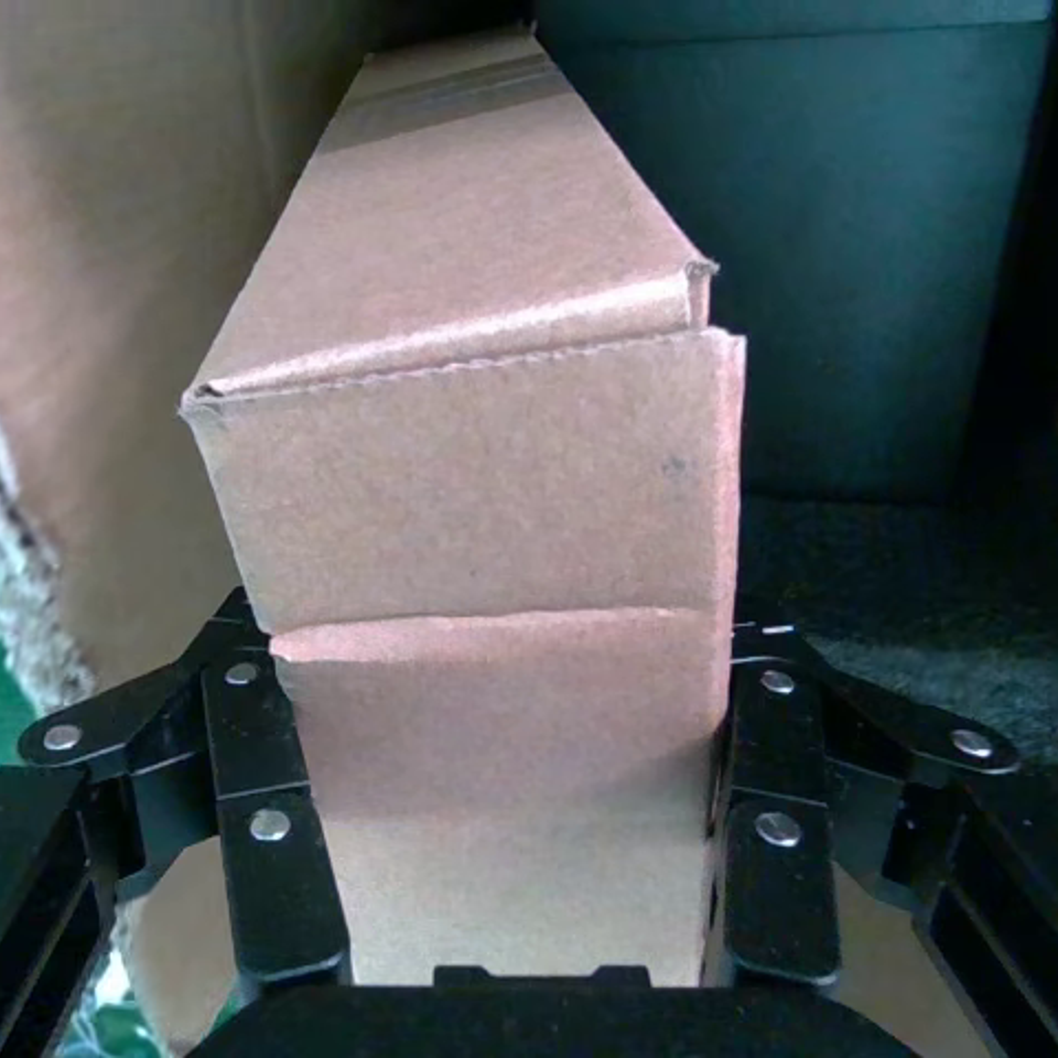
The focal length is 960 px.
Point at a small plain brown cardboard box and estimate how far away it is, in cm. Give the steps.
Location: (463, 397)
Edges: (221, 508), (737, 508)
Apparent size = 737 - 221 = 516 px
Real size ≈ 6.1 cm
Depth = focal length · real size / apparent size = 960 · 6.1 / 516 = 11.3 cm
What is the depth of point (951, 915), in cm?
10.9
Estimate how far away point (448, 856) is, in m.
0.145
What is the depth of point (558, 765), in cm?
13.3
